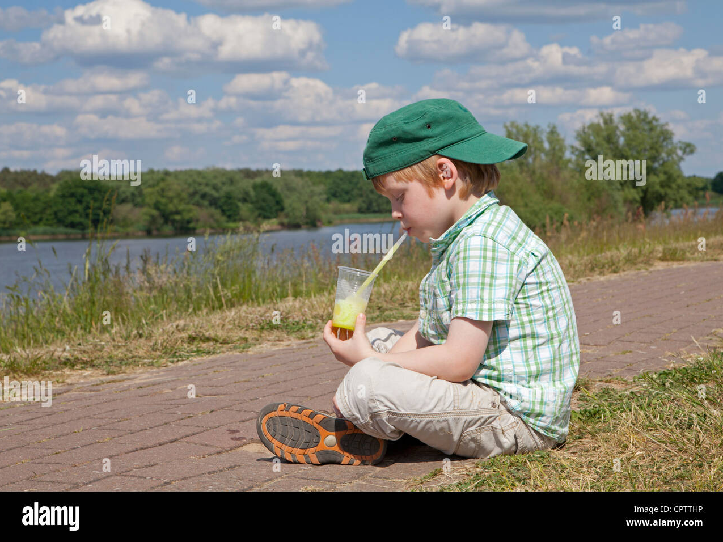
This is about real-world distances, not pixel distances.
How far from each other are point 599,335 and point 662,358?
880 millimetres

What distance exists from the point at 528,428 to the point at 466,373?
14.2 inches

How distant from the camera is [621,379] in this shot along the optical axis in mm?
3643

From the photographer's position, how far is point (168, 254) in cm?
746

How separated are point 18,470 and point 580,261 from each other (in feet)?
26.9

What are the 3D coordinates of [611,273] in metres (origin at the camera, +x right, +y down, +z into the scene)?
(3.37, 0.03, 9.36)

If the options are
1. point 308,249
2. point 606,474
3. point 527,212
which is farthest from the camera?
point 527,212

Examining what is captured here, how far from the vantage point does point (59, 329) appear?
6121mm

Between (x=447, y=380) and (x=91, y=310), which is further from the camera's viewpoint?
(x=91, y=310)

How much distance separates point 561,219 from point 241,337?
20837 millimetres

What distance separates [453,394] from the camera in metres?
2.43

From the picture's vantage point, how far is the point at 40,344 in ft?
19.2

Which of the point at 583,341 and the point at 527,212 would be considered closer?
the point at 583,341

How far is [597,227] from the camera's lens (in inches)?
479

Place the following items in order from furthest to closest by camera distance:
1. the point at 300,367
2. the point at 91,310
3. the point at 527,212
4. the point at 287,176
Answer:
the point at 287,176, the point at 527,212, the point at 91,310, the point at 300,367

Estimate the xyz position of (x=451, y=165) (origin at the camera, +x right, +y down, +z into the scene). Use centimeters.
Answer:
(32, -38, 247)

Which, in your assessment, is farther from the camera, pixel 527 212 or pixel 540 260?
pixel 527 212

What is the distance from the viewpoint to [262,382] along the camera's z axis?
13.7 ft

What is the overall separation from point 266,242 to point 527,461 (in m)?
6.12

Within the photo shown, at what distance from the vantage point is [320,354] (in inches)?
197

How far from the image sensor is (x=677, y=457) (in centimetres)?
235

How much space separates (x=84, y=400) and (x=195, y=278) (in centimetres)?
328

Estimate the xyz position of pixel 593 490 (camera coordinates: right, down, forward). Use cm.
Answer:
(70, 67, 210)
